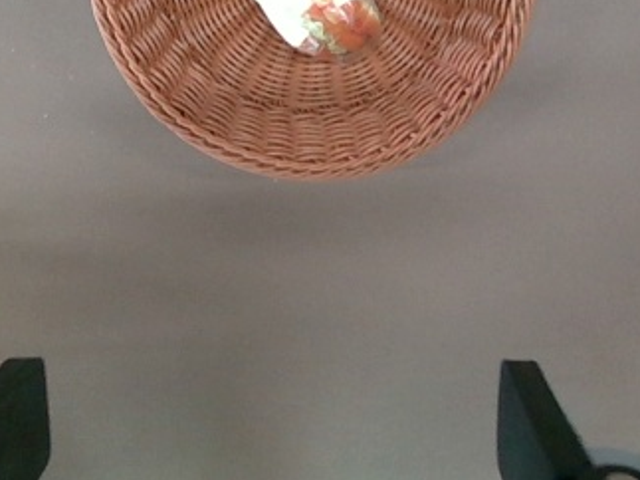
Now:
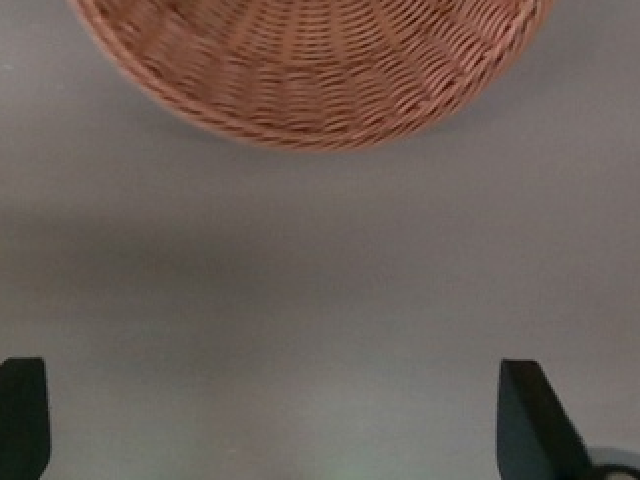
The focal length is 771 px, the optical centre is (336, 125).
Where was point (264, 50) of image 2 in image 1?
[274, 94]
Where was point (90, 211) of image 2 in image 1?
[115, 246]
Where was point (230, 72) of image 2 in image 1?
[245, 113]
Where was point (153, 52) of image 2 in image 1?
[179, 95]
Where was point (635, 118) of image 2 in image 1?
[600, 149]
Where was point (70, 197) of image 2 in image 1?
[97, 234]
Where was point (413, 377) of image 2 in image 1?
[412, 402]
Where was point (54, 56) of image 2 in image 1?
[88, 104]
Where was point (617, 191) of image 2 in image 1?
[589, 216]
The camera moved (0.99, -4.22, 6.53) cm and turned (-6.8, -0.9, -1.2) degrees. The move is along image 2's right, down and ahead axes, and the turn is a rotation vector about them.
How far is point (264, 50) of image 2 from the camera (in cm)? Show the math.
In image 1: (274, 94)
Lens distortion: small
Corrected for the turn = (274, 94) rotated by (6.8, 0.9, 1.2) degrees = (287, 0)
Parallax in y = 0 - 50 = -50 px
Pixels from centre = 0 - 125 = -125 px
Depth = (focal length * move down - pixels from centre * move ahead) / parallax = (771 * (-4.22) - (-125) * 6.53) / (-50) = (-3253.62 - (-816.25)) / (-50) = -2437.37 / (-50) = 48.7 cm
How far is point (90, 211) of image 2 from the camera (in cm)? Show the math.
In image 1: (115, 246)
Lens distortion: small
Corrected for the turn = (115, 246) rotated by (6.8, 0.9, 1.2) degrees = (129, 149)
Parallax in y = 149 - 211 = -62 px
Pixels from centre = 149 - 125 = 24 px
Depth = (focal length * move down - pixels from centre * move ahead) / parallax = (771 * (-4.22) - 24 * 6.53) / (-62) = (-3253.62 - 156.72) / (-62) = -3410.34 / (-62) = 55.0 cm
